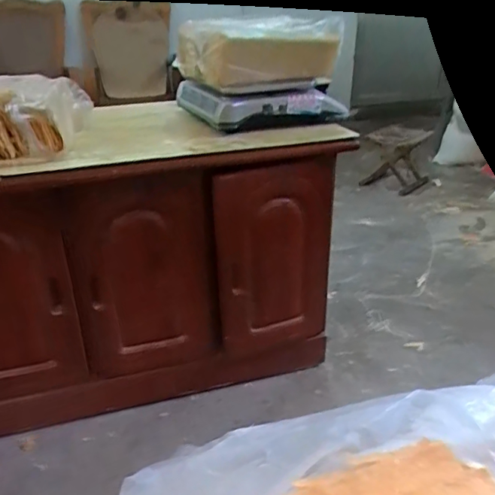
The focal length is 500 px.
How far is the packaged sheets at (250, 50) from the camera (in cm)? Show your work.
Edges: (176, 56), (340, 49)
Physical size ≈ 37.4 cm
Size in pixels = √((340 - 176)² + (56 - 49)²) = 164 px
Distance from the camera = focal length × physical size / size in pixels = 500 × 37.4 / 164 = 114.0 cm
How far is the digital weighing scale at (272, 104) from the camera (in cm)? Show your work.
Edges: (177, 103), (348, 114)
Physical size ≈ 43.9 cm
Size in pixels = √((348 - 177)² + (114 - 103)²) = 171 px
Distance from the camera = focal length × physical size / size in pixels = 500 × 43.9 / 171 = 128.4 cm
